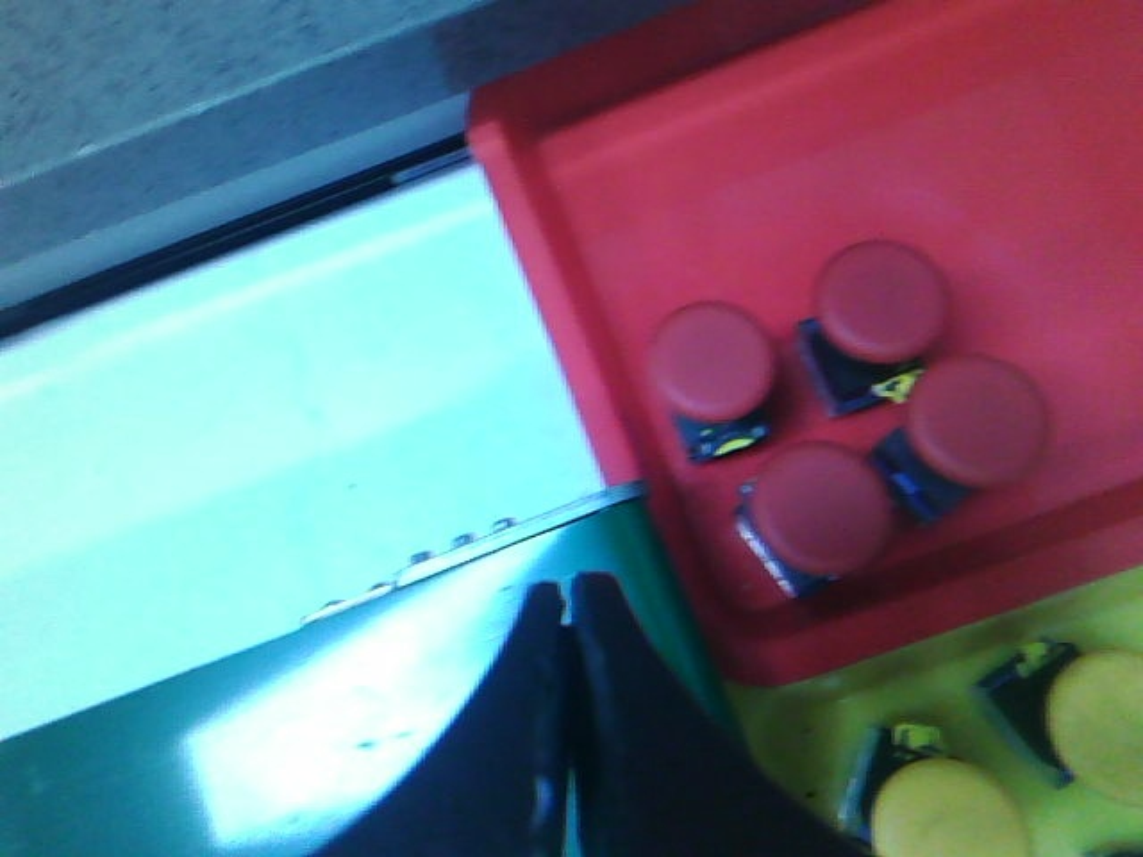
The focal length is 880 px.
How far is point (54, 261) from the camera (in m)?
0.349
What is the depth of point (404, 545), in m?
0.341
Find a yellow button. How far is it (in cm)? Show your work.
Pixel: (938, 807)
Endpoints: (874, 807), (1017, 807)
Size in the image = 1017 - 874 = 143 px
Physical size ≈ 3.5 cm
Distance from the camera = focal length × physical size / size in the image = 880 × 3.5 / 143 = 21.5 cm
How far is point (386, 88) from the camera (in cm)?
30.9
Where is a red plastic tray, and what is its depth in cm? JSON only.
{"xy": [970, 133], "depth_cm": 34.4}
